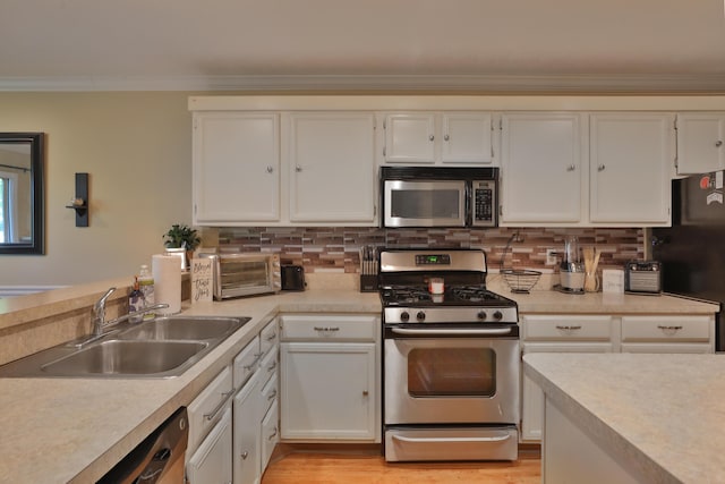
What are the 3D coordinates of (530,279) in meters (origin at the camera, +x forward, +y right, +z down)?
(2.49, 1.19, 0.27)

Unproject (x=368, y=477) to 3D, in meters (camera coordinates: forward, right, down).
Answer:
(1.87, 0.03, 1.26)

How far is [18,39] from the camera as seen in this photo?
2.07m

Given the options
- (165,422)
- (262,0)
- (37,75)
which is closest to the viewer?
(165,422)

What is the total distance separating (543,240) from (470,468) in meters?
1.59

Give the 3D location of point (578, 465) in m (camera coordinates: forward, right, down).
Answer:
(0.80, 0.49, 0.51)

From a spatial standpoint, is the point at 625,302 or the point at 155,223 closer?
the point at 625,302

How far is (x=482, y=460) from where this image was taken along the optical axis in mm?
1969

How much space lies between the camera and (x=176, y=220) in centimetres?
261

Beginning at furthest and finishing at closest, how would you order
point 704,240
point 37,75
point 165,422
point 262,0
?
point 37,75
point 704,240
point 262,0
point 165,422

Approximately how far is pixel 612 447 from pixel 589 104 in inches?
89.8

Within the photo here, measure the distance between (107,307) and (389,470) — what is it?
163cm

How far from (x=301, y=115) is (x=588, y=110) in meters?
1.84

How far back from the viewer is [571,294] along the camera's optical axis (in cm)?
230

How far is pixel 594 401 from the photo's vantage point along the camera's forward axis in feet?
2.36

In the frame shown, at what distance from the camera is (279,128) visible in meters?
2.26

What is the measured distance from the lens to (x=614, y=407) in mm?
692

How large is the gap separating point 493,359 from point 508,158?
49.6 inches

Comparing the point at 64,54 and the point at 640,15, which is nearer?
the point at 640,15

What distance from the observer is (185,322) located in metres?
1.63

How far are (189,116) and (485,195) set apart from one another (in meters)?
2.20

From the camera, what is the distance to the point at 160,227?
8.57ft

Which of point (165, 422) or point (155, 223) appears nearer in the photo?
point (165, 422)
